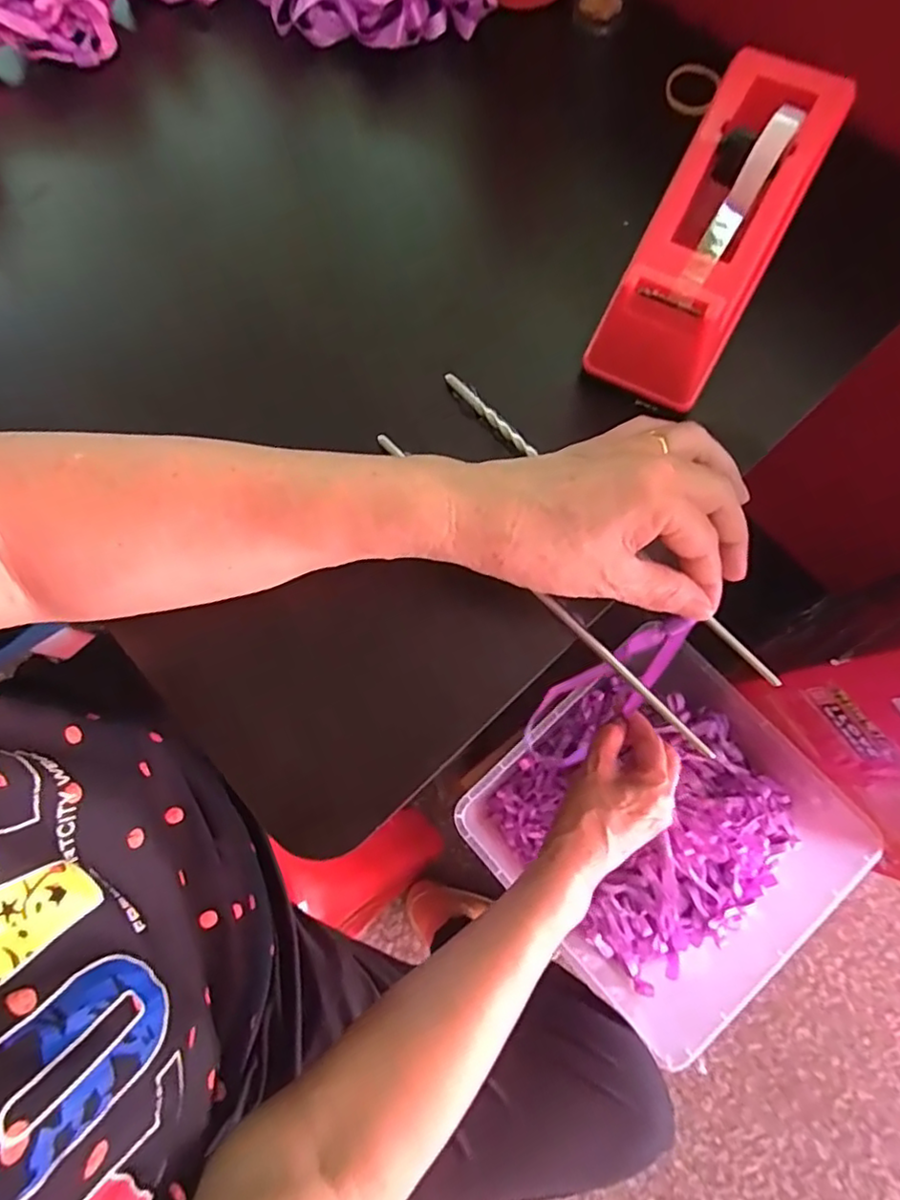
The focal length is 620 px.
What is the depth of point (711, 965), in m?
0.58
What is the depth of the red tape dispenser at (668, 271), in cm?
29.4
